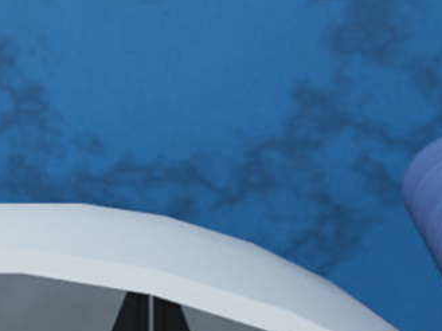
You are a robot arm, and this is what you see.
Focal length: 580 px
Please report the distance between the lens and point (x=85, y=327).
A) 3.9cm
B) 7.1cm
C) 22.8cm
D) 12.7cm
D) 12.7cm
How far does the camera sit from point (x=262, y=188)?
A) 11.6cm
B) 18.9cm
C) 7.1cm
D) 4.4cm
A) 11.6cm
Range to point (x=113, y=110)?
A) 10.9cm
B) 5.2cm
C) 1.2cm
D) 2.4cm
A) 10.9cm
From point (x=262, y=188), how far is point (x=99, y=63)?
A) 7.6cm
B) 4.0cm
B) 4.0cm
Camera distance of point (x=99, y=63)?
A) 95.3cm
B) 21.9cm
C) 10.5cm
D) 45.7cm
C) 10.5cm
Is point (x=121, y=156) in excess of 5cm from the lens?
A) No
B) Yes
B) Yes
